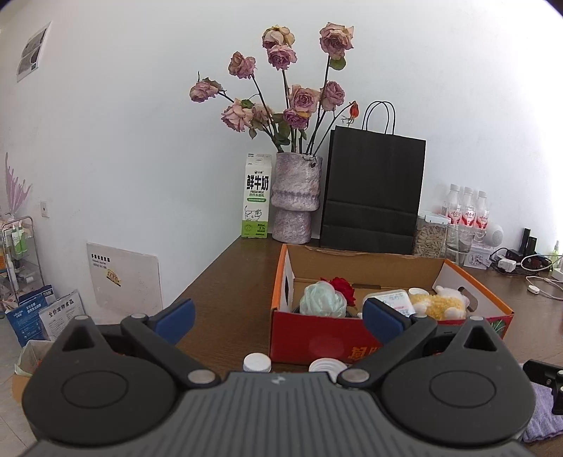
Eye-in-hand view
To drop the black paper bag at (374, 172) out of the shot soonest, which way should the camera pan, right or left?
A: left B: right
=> A: left
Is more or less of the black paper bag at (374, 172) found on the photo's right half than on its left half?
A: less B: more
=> B: more
